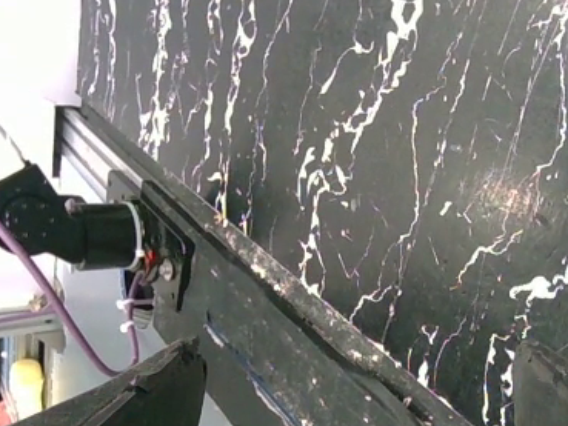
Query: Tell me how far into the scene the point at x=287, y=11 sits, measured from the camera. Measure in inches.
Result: About 15.6 inches from the camera.
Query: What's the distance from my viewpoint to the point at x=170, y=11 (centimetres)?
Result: Approximately 54.5 centimetres.
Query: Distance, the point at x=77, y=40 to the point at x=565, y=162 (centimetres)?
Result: They're about 70.7 centimetres apart.
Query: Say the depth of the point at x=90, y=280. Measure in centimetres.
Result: I'd say 77.2 centimetres.
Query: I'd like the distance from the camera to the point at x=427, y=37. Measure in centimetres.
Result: The depth is 29.6 centimetres.
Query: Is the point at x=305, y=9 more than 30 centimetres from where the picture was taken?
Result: yes
